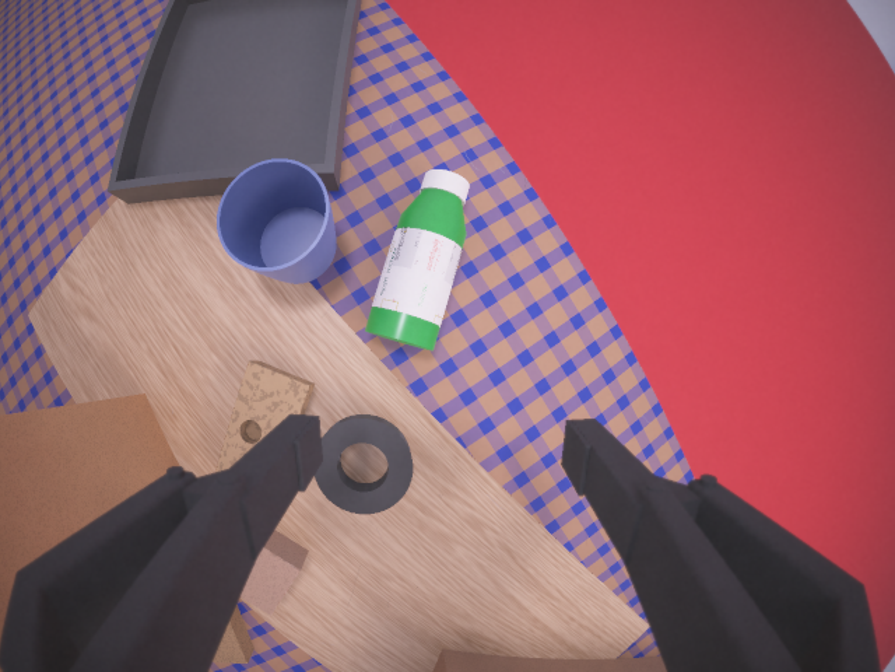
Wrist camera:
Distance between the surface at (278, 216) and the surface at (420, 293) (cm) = 11.5
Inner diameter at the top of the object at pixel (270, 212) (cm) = 5.9
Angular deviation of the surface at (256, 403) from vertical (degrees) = 90
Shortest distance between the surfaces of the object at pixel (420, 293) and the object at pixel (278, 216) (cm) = 3.4
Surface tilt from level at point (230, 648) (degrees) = 1
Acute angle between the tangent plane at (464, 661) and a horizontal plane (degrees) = 90
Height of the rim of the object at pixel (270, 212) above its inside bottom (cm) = 6.3
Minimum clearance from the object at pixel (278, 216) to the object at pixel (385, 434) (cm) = 9.0
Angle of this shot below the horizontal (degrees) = 82
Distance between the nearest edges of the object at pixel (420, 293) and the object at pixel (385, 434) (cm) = 5.0
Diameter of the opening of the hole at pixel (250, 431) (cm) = 1.5
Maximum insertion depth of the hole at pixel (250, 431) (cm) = 1.2
